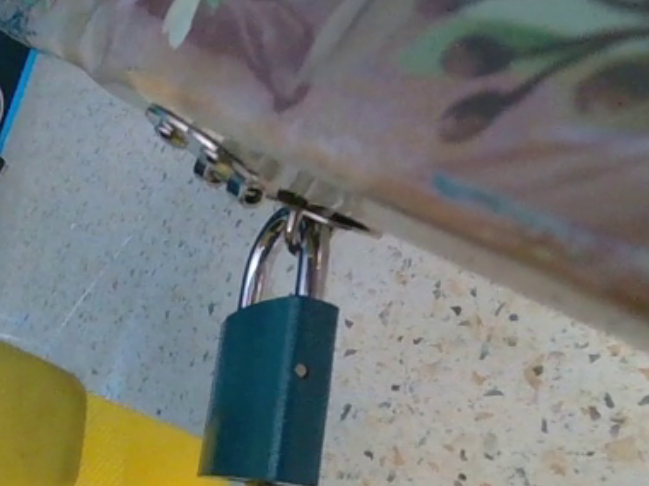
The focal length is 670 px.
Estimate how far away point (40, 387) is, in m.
0.076
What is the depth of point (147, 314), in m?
0.251
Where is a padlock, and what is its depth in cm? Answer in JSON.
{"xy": [274, 365], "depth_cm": 8.6}
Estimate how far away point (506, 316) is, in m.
0.129
